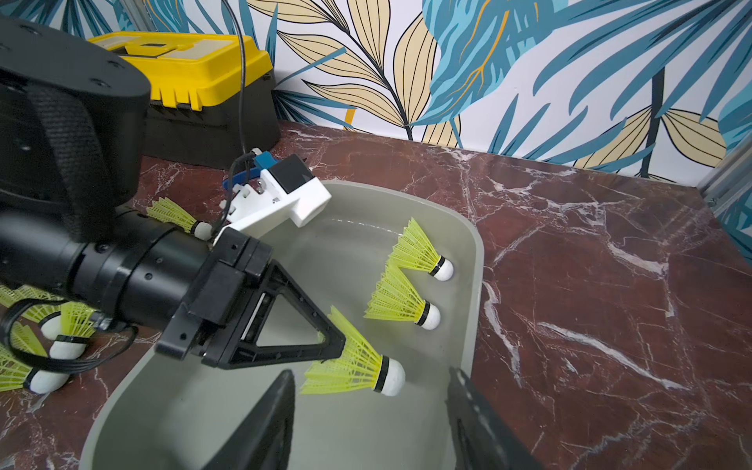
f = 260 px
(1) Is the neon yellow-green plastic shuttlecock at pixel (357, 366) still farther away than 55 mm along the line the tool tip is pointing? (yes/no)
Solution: Yes
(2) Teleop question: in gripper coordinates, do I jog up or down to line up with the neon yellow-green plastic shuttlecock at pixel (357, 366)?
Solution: down
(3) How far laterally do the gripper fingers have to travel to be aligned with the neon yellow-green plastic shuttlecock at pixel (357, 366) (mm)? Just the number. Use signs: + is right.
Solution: -11
